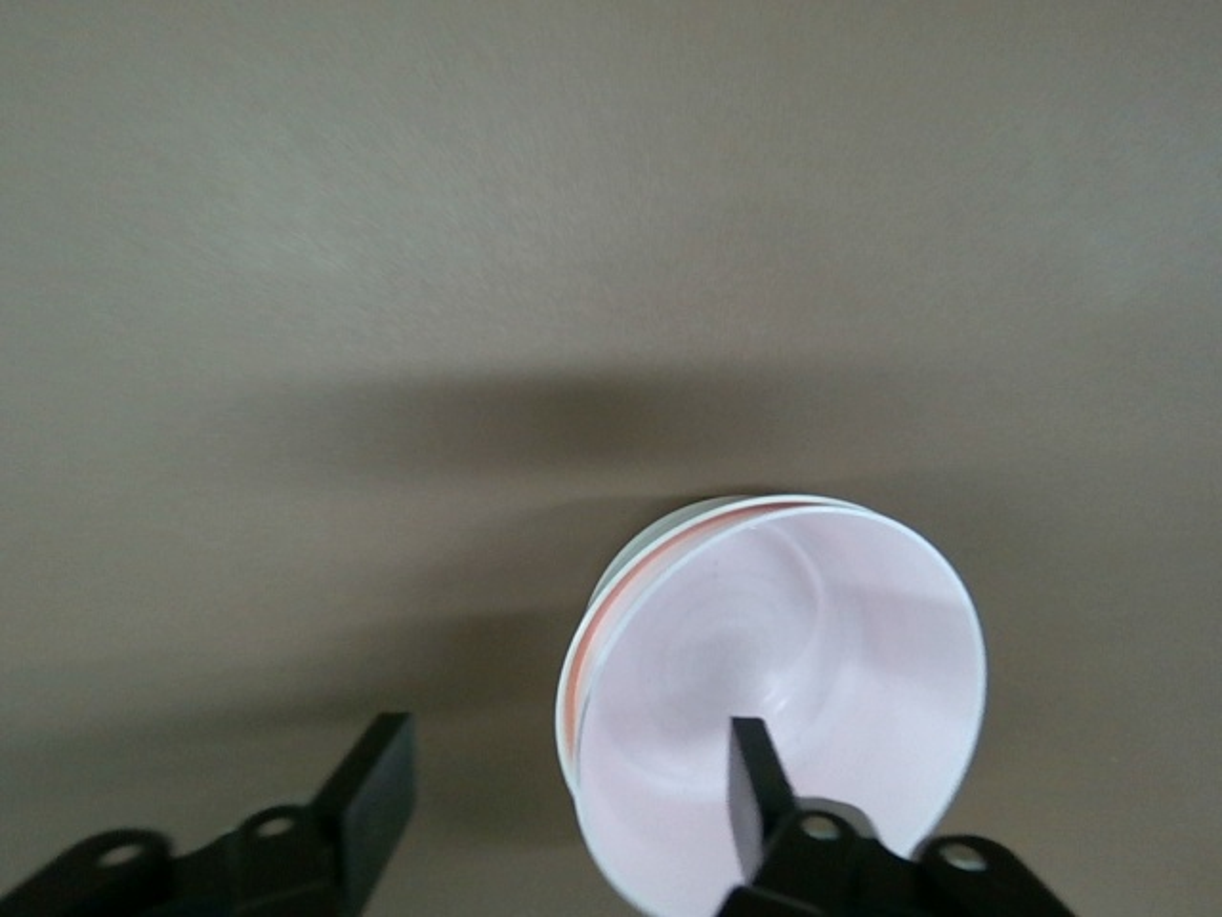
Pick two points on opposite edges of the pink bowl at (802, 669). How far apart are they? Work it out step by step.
Real size ≈ 12.1 cm
Edge pixels: (561, 753), (981, 625)
Size in the image = √((981 − 561)² + (753 − 625)²) = 439 px
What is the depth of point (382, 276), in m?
0.208
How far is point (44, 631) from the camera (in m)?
0.212
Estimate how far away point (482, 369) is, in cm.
21.7
